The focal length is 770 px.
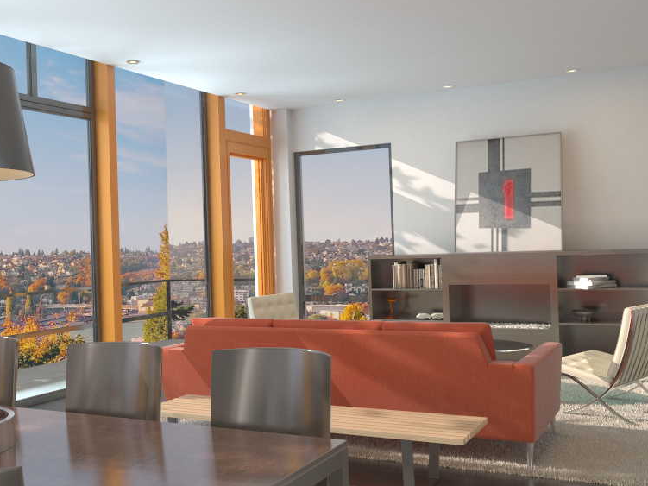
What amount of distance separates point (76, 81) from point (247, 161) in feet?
9.94

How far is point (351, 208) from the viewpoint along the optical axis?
10038 mm

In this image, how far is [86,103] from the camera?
7.36 metres

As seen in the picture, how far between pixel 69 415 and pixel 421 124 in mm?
7295

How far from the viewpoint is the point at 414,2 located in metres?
5.83

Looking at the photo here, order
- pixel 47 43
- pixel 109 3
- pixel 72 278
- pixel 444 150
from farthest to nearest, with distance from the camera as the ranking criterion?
pixel 444 150, pixel 72 278, pixel 47 43, pixel 109 3

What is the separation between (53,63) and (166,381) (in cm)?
339

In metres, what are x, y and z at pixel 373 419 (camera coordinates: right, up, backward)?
(0.27, -0.98, -4.28)

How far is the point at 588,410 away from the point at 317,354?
3710 millimetres

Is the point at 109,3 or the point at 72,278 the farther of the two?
the point at 72,278

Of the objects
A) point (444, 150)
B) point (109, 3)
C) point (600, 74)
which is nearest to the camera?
point (109, 3)

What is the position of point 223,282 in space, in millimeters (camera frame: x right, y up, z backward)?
(-1209, -475, -9119)

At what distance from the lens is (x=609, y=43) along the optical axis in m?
7.39

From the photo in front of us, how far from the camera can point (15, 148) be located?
7.77ft

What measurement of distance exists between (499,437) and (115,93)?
5.01 m

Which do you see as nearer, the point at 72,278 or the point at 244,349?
the point at 244,349

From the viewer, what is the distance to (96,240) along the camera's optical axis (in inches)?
291

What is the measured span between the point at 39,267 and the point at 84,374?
4.03m

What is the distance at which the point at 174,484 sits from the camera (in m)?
2.03

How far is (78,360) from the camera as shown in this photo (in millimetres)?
3062

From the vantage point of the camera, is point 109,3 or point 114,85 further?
point 114,85

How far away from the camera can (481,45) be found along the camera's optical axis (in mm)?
7242

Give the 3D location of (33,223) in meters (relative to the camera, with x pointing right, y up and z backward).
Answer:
(-2.59, 0.18, -6.71)
